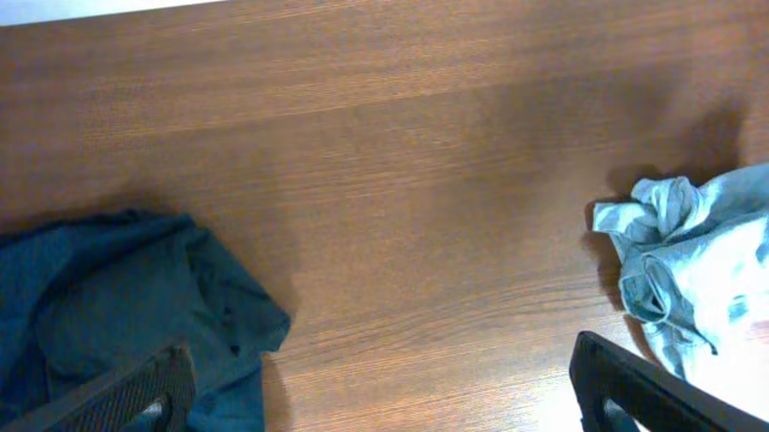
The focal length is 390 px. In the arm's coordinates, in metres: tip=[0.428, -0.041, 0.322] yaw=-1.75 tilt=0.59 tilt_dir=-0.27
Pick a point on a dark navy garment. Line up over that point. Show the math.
Dark navy garment: at (124, 282)
Spot straight below the gripper: (365, 288)
Gap right in the picture ≈ -0.207 m
Gap up in the picture ≈ 0.007 m
Picture right, in the arm's axes = (cos(yaw), sin(yaw)) = (cos(-1.75), sin(-1.75)) = (-0.178, -0.984)
Picture up, in the arm's axes = (-sin(yaw), cos(yaw)) = (0.984, -0.178)
Move = gap right · picture right + gap up · picture up = -0.207 · (-0.178, -0.984) + 0.007 · (0.984, -0.178) = (0.044, 0.202) m
Goal = tip + move = (0.428, -0.041) + (0.044, 0.202) = (0.472, 0.161) m
Length of the move = √(0.044² + 0.202²) = 0.207 m
Already lined up (within 0.02 m)? 0.207 ≥ 0.02, so no
